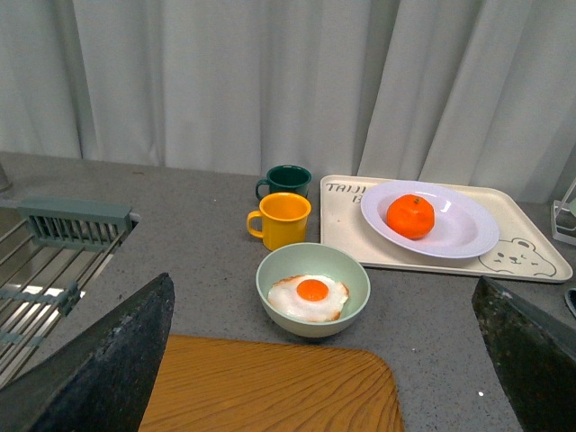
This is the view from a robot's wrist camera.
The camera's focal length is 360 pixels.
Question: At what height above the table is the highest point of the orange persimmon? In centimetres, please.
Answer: 6 cm

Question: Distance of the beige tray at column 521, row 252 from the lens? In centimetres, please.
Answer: 59 cm

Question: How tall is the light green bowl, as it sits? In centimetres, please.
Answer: 5 cm

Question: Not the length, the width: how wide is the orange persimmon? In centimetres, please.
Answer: 7 cm

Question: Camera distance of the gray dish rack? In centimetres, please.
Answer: 64 cm

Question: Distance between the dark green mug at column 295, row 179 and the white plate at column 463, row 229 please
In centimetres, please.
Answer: 31 cm

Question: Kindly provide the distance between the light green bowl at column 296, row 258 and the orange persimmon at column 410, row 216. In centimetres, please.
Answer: 21 cm

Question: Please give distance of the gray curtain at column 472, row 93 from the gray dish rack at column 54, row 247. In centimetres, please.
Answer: 79 cm

